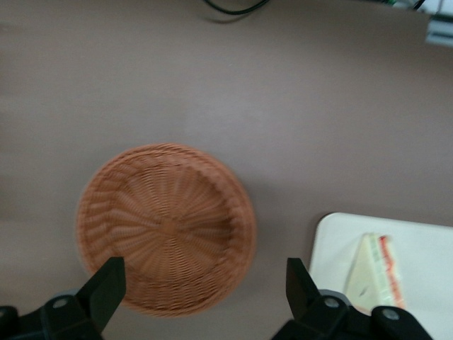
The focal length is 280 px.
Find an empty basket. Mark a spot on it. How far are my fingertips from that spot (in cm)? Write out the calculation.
Where the fingertips would meet: pixel (208, 261), depth ≈ 16.3 cm
Empty basket: pixel (166, 227), depth ≈ 49.0 cm
Forward = object depth - fingertip depth = 49.0 - 16.3 = 32.7 cm
Right of the fingertips ≈ -9.8 cm
Down from the fingertips ≈ 4.3 cm
Straight-line distance = √(forward² + right² + down²) = √(32.7² + (-9.8)² + 4.3²) = 34.4 cm
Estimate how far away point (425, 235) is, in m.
0.51
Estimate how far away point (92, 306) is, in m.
0.11
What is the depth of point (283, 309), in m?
0.52
